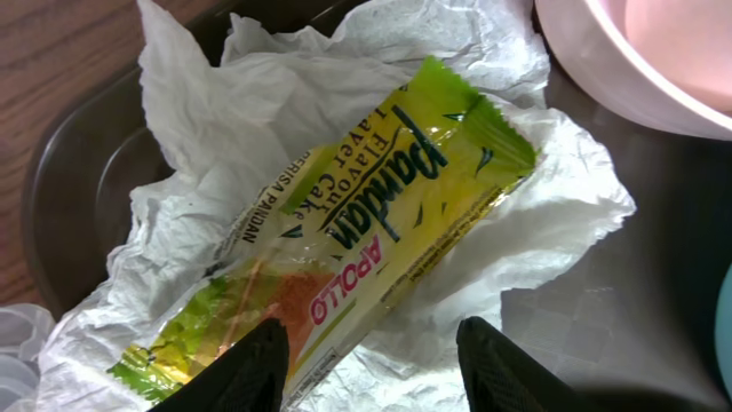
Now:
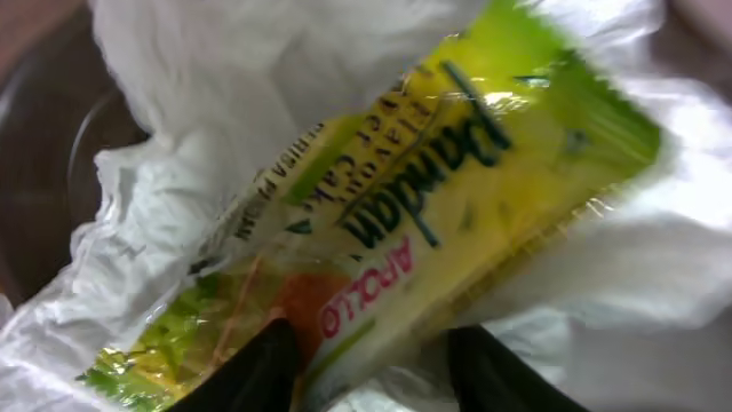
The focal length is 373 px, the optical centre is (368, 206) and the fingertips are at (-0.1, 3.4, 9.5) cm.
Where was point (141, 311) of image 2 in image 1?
[162, 312]
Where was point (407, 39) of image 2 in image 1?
[370, 95]
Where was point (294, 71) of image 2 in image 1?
[288, 122]
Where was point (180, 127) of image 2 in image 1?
[201, 168]
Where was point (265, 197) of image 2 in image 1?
[268, 207]
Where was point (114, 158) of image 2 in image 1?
[145, 192]
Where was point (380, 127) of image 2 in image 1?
[352, 153]
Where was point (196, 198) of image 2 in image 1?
[209, 221]
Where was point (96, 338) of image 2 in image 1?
[125, 338]
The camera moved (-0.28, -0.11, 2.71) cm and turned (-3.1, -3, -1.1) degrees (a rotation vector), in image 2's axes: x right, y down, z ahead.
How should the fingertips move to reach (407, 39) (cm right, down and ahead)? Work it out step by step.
In image 1: (370, 95)
Lens distortion: small
With the camera's turn undone = (370, 95) rotated by (3.1, 3, 1.1) degrees = (392, 73)
Shift in y = 73 - 39 = 34 px
Pixels from centre = 73 - 206 = -133 px
Depth = (focal length × move down - pixels from centre × move ahead) / shift = (373 × (-0.11) - (-133) × 2.71) / 34 = (-41.03 - (-360.43)) / 34 = 319.4 / 34 = 9.4 cm
Right of the camera = (x - centre x) × depth / focal length = (407 - 368) × 9.4 / 373 = 1.0 cm
Down from the camera = (y - centre y) × depth / focal length = (39 - 206) × 9.4 / 373 = -4.2 cm
Offset = (right, down, depth) - fingertips = (1.0, -4.2, 9.4) - (-0.1, 3.4, 9.5) = (1.1, -7.6, -0.1) cm
Between the fingers? no
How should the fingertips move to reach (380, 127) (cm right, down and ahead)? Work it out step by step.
In image 1: (352, 153)
Lens distortion: small
With the camera's turn undone = (352, 153) rotated by (3.1, 3, 1.1) degrees = (373, 132)
Shift in x = 373 - 380 = -7 px, too small to triangulate
Estimated depth ≈ 7.7 cm
Right of the camera = (x - centre x) × depth / focal length = (380 - 368) × 7.7 / 373 = 0.2 cm
Down from the camera = (y - centre y) × depth / focal length = (127 - 206) × 7.7 / 373 = -1.6 cm
Offset = (right, down, depth) - fingertips = (0.2, -1.6, 7.7) - (-0.1, 3.4, 9.5) = (0.3, -5.0, -1.8) cm
Between the fingers? no
